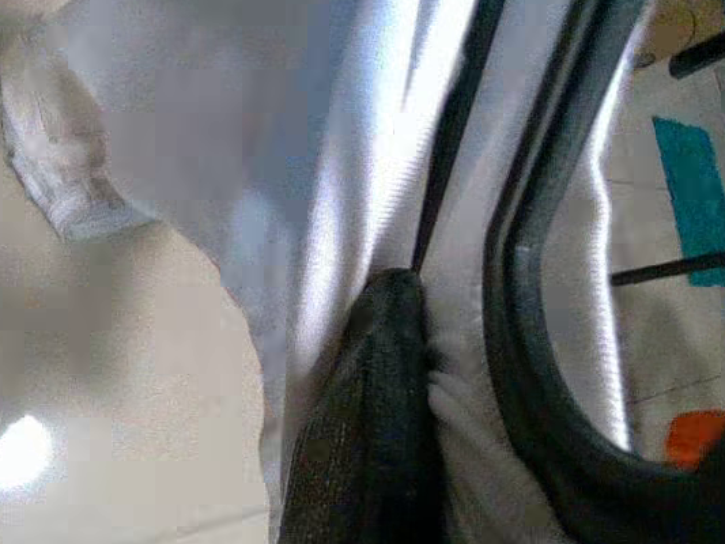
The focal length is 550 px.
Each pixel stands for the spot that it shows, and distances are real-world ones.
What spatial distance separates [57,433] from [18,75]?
422 mm

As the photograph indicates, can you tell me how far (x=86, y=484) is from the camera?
65.8cm

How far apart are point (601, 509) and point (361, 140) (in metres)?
0.063

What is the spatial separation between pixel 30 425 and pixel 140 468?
0.448 ft

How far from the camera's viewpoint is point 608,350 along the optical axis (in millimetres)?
65

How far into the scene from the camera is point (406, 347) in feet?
0.241

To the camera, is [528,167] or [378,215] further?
[378,215]

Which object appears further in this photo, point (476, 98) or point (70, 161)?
point (70, 161)

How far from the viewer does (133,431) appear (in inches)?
27.36

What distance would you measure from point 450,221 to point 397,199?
0.012 m

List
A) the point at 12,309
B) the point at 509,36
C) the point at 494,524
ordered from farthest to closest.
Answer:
the point at 12,309 > the point at 509,36 > the point at 494,524

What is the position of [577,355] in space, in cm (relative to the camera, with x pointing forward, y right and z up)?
(6.6, 2.6, -1.0)

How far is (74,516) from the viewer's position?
64.7cm

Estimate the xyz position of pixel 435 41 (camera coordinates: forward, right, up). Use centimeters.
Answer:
(8.8, 1.2, 3.8)

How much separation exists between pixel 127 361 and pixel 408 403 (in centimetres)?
71.3

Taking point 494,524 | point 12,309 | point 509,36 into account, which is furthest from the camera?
point 12,309

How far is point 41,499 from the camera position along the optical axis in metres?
0.633

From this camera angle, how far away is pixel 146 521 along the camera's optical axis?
685 mm

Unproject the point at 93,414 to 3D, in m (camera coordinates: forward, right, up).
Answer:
(0.675, -0.328, -0.173)

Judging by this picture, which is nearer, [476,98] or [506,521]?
[506,521]

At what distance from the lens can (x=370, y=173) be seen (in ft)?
0.295

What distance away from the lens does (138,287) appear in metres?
0.725

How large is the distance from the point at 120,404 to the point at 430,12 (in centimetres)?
71.3
